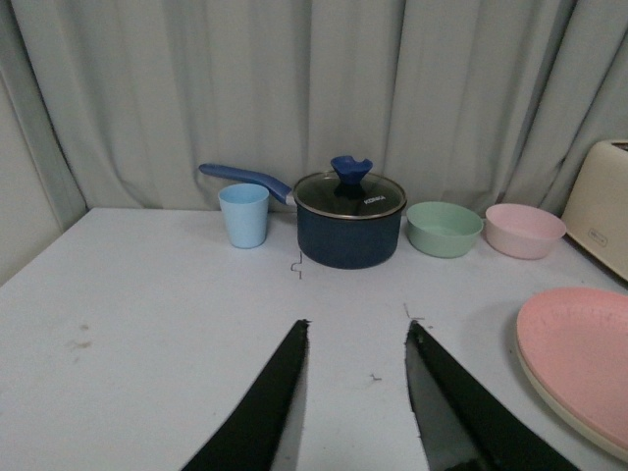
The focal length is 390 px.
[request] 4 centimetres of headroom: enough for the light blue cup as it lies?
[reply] nope
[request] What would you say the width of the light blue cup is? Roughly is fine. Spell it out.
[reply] six centimetres
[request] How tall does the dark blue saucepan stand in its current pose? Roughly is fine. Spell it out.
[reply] fourteen centimetres
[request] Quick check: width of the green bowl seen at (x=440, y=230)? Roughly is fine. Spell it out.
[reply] eleven centimetres
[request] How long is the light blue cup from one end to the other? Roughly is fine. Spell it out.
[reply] ten centimetres
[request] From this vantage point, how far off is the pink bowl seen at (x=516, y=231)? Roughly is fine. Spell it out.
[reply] sixty-seven centimetres
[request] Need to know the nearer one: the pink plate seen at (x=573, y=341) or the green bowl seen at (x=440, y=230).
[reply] the pink plate
